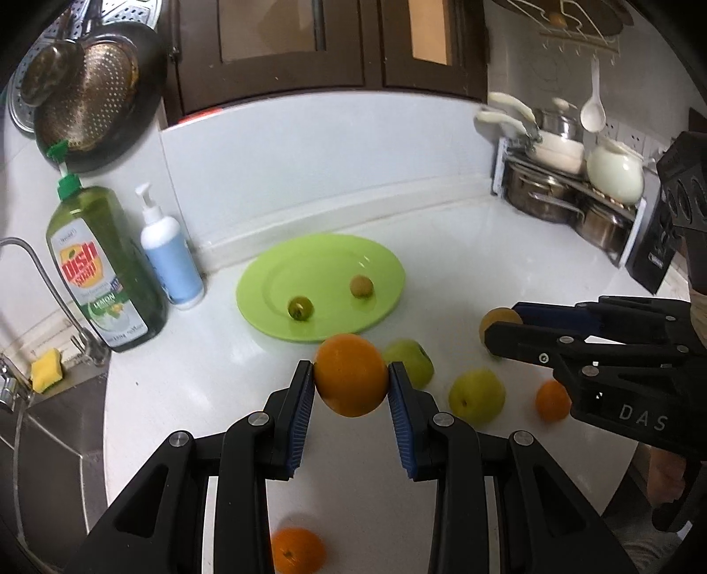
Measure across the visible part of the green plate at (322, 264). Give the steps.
Physical size ≈ 22.1 cm
Opposite edges: (237, 307), (403, 266)
Size in pixels = √((403 - 237)² + (307 - 266)²) = 171 px
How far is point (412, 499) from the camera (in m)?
0.17
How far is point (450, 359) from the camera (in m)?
0.27
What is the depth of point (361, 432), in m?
0.21
